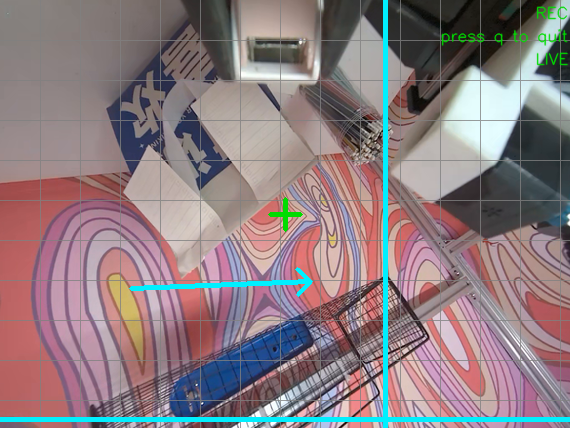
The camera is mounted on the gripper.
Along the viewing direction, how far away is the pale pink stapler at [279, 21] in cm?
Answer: Around 7.6 cm.
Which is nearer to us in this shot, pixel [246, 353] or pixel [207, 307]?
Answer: Pixel [246, 353].
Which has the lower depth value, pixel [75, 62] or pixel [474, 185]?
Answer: Pixel [474, 185].
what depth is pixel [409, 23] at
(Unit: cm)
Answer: Around 13.9 cm.
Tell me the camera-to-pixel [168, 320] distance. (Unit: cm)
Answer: Around 43.9 cm.
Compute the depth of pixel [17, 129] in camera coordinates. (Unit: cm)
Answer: Around 37.4 cm.
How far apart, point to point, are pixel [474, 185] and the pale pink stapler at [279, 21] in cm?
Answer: Around 8.0 cm.
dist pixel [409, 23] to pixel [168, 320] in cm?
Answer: Around 45.8 cm.
